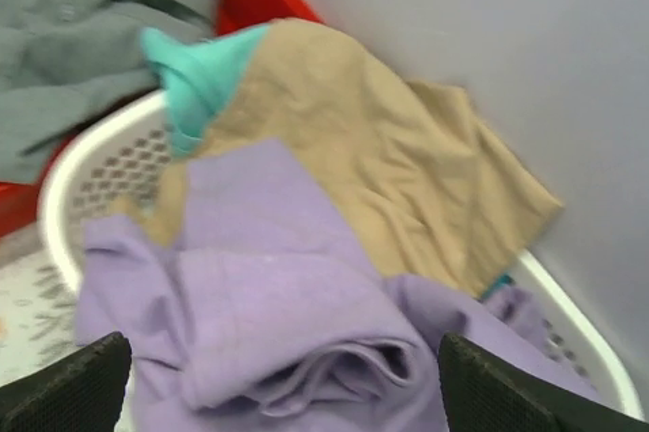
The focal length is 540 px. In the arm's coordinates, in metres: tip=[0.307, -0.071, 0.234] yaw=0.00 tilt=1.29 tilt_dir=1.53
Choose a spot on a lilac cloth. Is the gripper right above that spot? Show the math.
Lilac cloth: at (288, 405)
Going straight down, the gripper lands at: (260, 401)
Error right in the picture ≈ 0.012 m
Error up in the picture ≈ -0.001 m
Picture right, in the arm's axes = (cos(yaw), sin(yaw)) = (cos(0.00), sin(0.00)) = (1.000, 0.000)
Picture up, in the arm's axes = (-sin(yaw), cos(yaw)) = (0.000, 1.000)
Move = error right × picture right + error up × picture up = 0.012 × (1.000, 0.000) + (-0.001) × (0.000, 1.000) = (0.012, -0.001) m
Target = tip + move = (0.307, -0.071) + (0.012, -0.001) = (0.319, -0.072) m
Length of the move = √(0.012² + (-0.001)²) = 0.012 m
Lined up (within 0.02 m)? 0.012 < 0.02, so yes
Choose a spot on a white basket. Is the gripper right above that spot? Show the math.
White basket: at (121, 155)
Going straight down, the gripper lands at: (260, 401)
Error right in the picture ≈ -0.088 m
Error up in the picture ≈ 0.167 m
Picture right, in the arm's axes = (cos(yaw), sin(yaw)) = (cos(0.00), sin(0.00)) = (1.000, 0.000)
Picture up, in the arm's axes = (-sin(yaw), cos(yaw)) = (0.000, 1.000)
Move = error right × picture right + error up × picture up = -0.088 × (1.000, 0.000) + 0.167 × (0.000, 1.000) = (-0.088, 0.167) m
Target = tip + move = (0.307, -0.071) + (-0.088, 0.167) = (0.219, 0.096) m
Length of the move = √((-0.088)² + 0.167²) = 0.189 m
Lined up (within 0.02 m)? 0.189 ≥ 0.02, so no
